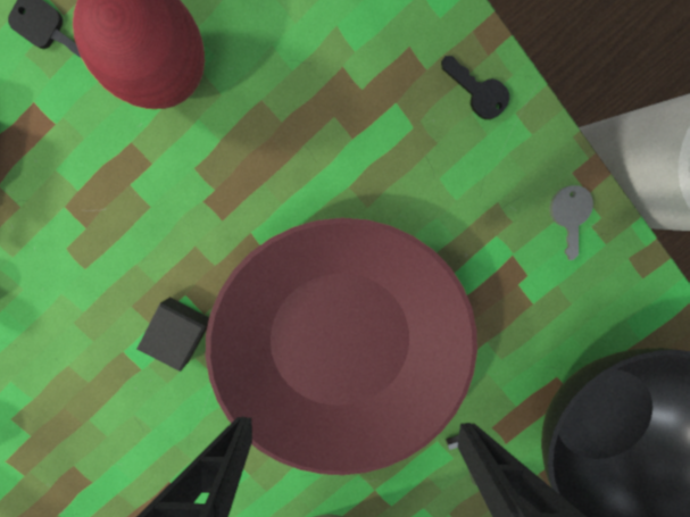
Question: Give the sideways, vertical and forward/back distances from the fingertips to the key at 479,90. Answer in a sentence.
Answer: Seen from the gripper's frame, the fingertips reach the key at 479,90 by moving 7.9 centimeters right, 13.6 centimeters up and 11.9 centimeters forward.

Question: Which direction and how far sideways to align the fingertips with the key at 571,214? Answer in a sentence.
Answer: Measured left/right from the fingertips, the key at 571,214 sits 14.3 centimeters right.

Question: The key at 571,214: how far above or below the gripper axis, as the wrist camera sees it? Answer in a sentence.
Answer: To bring the jaws onto the key at 571,214 vertically in the wrist view, the gripper should travel 6.4 centimeters up.

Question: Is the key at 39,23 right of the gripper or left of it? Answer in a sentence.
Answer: To bring the tool in line with the key at 39,23, nudge it left.

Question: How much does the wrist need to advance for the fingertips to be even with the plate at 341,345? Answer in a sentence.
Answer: Along the tool axis, the plate at 341,345 sits beyond the tool tip by 11.0 centimeters.

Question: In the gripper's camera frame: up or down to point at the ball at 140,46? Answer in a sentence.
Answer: For the jaws to point directly at the ball at 140,46, the camera frame direction is up.

